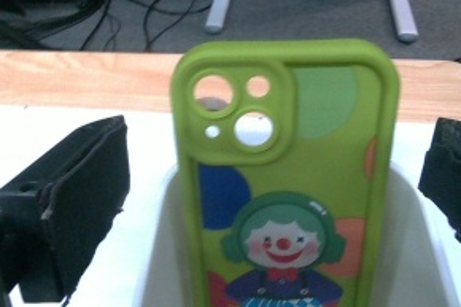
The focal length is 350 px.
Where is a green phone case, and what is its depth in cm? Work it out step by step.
Pixel: (286, 180)
Opposite edges: (180, 173), (387, 173)
Apparent size = 387 - 180 = 207 px
Physical size ≈ 7.4 cm
Depth = focal length × physical size / apparent size = 350 × 7.4 / 207 = 12.5 cm
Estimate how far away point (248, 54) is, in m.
0.110
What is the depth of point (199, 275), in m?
0.145
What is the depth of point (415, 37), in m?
1.311
